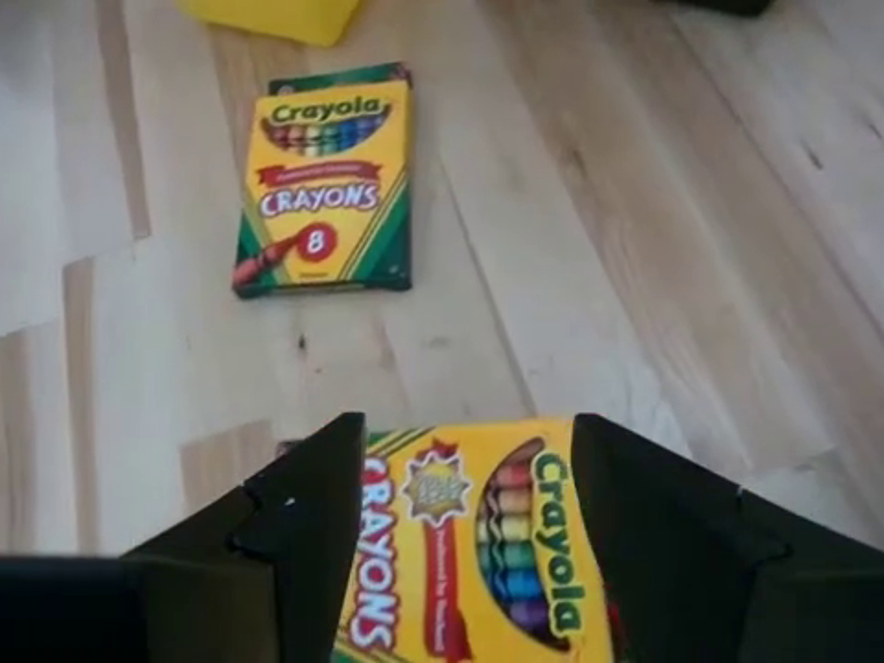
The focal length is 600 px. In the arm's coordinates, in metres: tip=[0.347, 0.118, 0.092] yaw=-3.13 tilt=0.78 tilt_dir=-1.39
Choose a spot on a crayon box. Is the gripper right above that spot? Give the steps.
Crayon box: pixel (472, 551)
Spot straight below the gripper: (490, 495)
Error right in the picture ≈ -0.006 m
Error up in the picture ≈ -0.016 m
Picture right, in the arm's axes = (cos(yaw), sin(yaw)) = (cos(-3.13), sin(-3.13)) = (-1.000, -0.012)
Picture up, in the arm's axes = (-sin(yaw), cos(yaw)) = (0.012, -1.000)
Move = error right × picture right + error up × picture up = -0.006 × (-1.000, -0.012) + (-0.016) × (0.012, -1.000) = (0.006, 0.016) m
Target = tip + move = (0.347, 0.118) + (0.006, 0.016) = (0.353, 0.134) m
Distance to move = √(0.006² + 0.016²) = 0.017 m
Lined up (within 0.02 m)? 0.017 < 0.02, so yes
